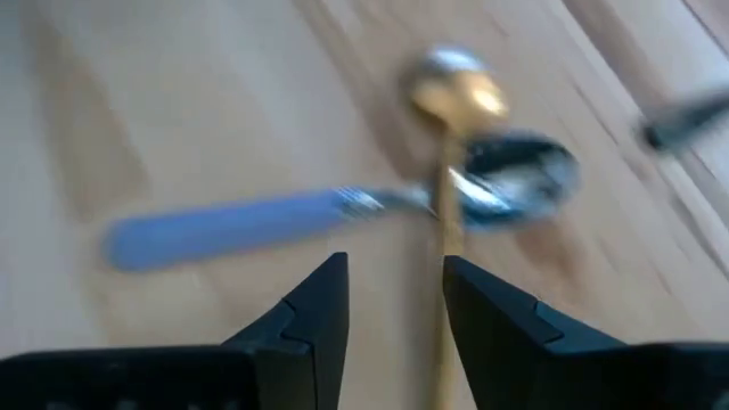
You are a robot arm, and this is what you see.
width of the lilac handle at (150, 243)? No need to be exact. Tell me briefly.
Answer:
Edge to edge, the lilac handle at (150, 243) spans 2 cm.
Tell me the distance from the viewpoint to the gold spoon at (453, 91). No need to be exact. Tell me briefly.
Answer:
In camera coordinates, the gold spoon at (453, 91) has a depth of 14 cm.
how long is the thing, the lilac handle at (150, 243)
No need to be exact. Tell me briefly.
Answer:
The longest measurement of the lilac handle at (150, 243) is around 9 cm.
